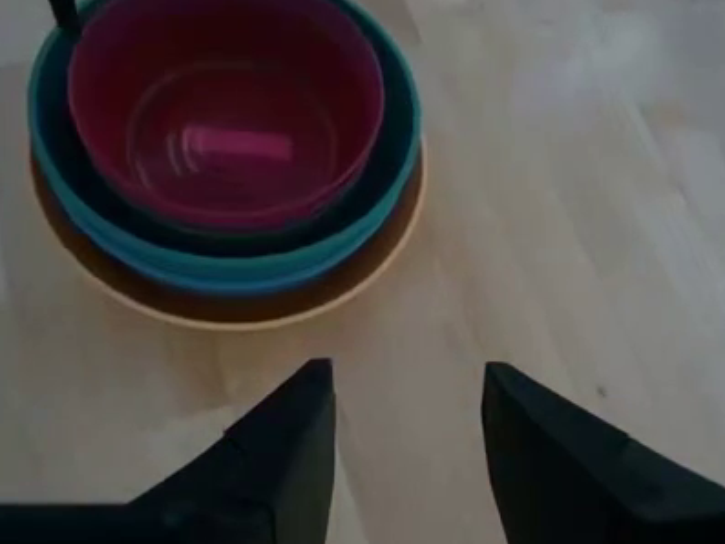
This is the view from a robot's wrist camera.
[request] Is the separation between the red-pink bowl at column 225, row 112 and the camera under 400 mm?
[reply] yes
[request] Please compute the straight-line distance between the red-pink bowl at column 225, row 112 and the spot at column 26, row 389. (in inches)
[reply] Around 6.1 in.
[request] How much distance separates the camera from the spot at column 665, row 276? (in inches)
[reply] Approximately 13.8 in.
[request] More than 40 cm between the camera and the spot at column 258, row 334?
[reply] no
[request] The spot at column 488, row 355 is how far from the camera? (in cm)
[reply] Roughly 30.9 cm from the viewpoint.
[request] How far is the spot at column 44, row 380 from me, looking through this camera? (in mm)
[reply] 260 mm, roughly.
